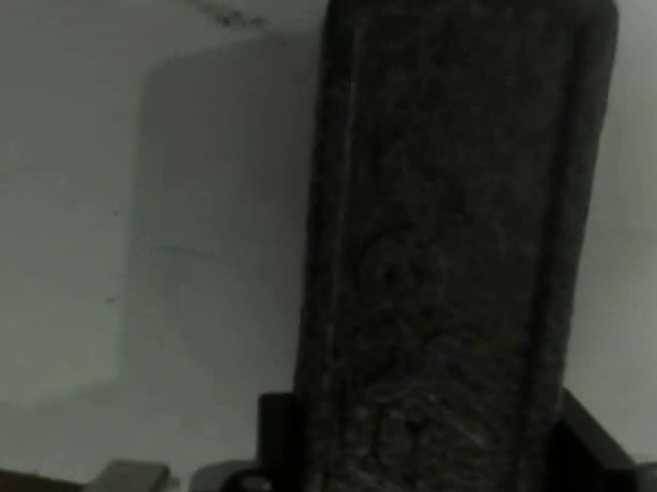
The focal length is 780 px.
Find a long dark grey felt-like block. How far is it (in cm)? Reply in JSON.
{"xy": [465, 73], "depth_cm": 13.6}
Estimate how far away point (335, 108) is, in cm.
14.1
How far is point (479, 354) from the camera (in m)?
0.147
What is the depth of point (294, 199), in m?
0.192
